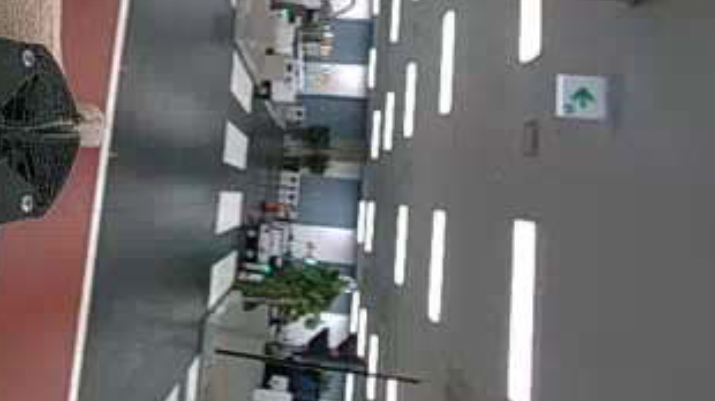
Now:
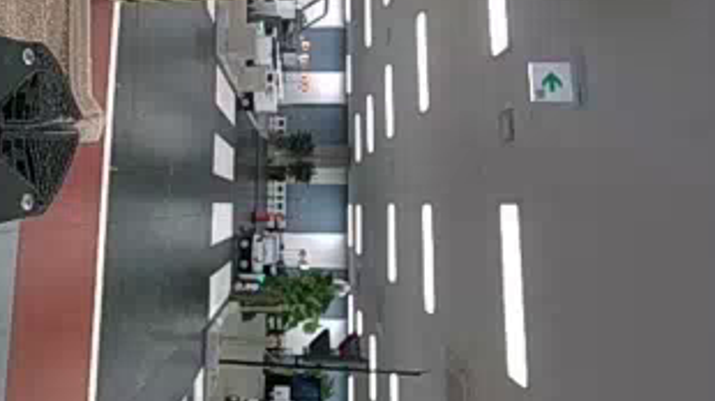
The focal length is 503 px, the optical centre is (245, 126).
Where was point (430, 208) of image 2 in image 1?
[443, 215]
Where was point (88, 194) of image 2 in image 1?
[83, 180]
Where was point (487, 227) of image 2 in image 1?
[500, 241]
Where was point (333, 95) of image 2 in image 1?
[354, 89]
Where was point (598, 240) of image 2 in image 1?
[619, 272]
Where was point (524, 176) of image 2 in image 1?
[543, 192]
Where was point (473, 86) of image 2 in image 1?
[498, 93]
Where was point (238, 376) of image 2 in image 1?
[235, 366]
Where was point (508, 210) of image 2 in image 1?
[524, 227]
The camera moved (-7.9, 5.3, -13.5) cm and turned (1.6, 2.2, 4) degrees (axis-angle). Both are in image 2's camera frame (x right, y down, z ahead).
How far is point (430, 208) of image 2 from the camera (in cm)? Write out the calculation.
Match in image 1: (443, 215)
Lens distortion: small
With the camera's turn undone = (443, 215) rotated by (-1.6, -2.2, -4) degrees = (428, 215)
Disparity in y = 215 − 208 = 7 px, too small to triangulate
Depth by eye ≈ 593.5 cm
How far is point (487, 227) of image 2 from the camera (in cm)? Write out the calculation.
Match in image 1: (500, 241)
Lens distortion: small
With the camera's turn undone = (500, 241) rotated by (-1.6, -2.2, -4) degrees = (485, 236)
Disparity in y = 236 − 227 = 9 px, too small to triangulate
Depth by eye ≈ 413.0 cm
